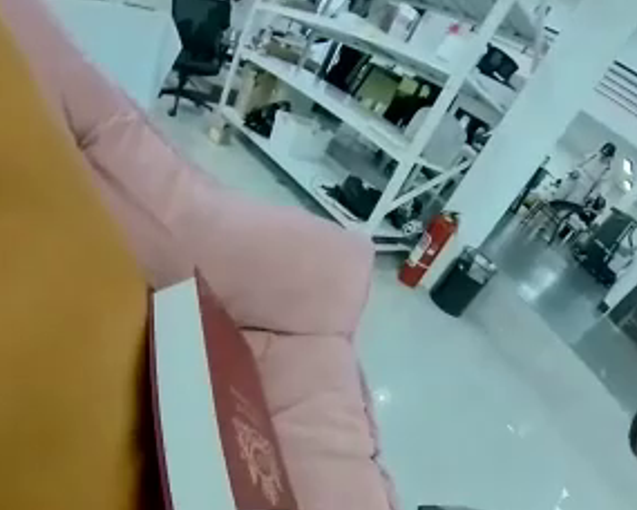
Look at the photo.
Estimate the distance between the camera and the book at [213, 426].
About 0.20 meters.
I want the depth gap: how far behind pixel [99, 251] is pixel [148, 238]?
About 0.12 meters.
Where along the depth axis is pixel [398, 108], counting from the camera?
About 2.79 meters.
From this vantage point, how far off is the pink armrest at [305, 450]?
About 0.36 meters.
